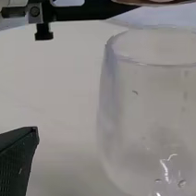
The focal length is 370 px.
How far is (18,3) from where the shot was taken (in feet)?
0.616

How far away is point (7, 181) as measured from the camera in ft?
0.263

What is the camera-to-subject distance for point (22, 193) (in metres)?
0.089

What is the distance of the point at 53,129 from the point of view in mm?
448
